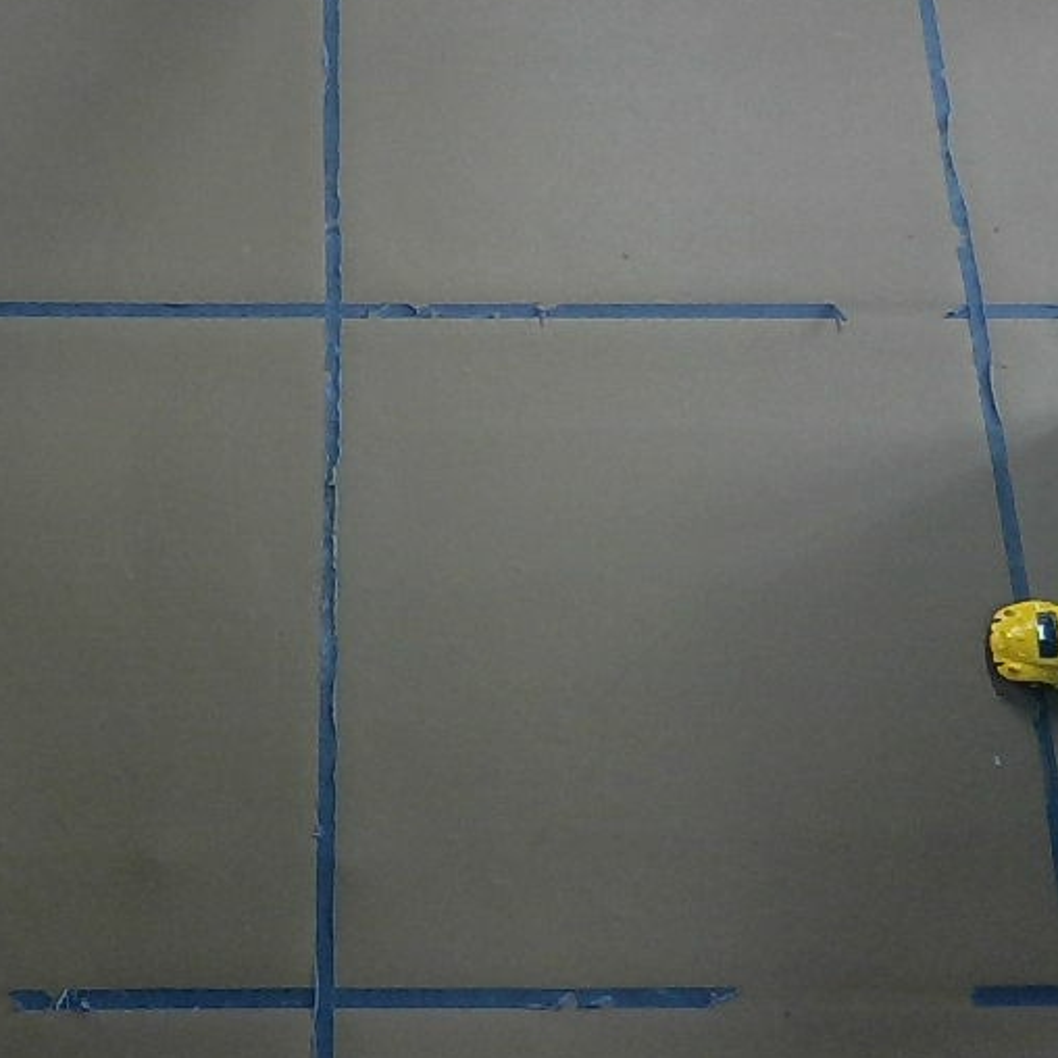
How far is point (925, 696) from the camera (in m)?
0.817
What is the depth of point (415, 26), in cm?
97.6
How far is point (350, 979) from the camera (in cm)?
76.1
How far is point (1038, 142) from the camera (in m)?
0.942
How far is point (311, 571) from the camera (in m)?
0.838
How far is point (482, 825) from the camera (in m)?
0.790
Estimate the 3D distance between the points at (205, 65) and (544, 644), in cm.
44.6
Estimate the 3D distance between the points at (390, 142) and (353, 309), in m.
0.124
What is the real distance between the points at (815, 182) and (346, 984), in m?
0.571
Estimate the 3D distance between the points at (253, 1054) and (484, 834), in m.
0.165
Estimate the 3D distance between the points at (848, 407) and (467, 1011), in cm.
41.7
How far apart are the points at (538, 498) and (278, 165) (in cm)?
27.7
